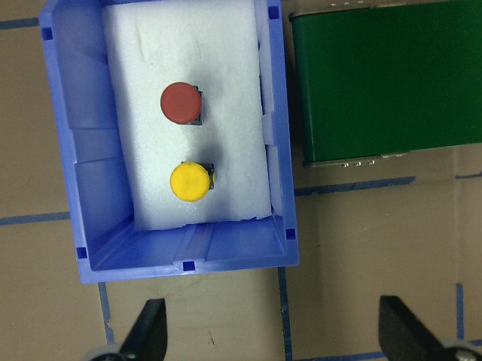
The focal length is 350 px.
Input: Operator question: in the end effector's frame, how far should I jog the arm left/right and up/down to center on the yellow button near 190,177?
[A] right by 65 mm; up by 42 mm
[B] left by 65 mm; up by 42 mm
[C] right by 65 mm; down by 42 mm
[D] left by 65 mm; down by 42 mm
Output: B
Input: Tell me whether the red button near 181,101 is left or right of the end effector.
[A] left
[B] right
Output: A
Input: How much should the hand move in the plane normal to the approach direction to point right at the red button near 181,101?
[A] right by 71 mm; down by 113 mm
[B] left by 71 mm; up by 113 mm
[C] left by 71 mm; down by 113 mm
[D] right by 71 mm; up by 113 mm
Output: B
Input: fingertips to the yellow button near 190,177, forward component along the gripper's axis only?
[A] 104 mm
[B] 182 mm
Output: B
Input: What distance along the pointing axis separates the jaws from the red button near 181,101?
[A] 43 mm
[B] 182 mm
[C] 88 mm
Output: B
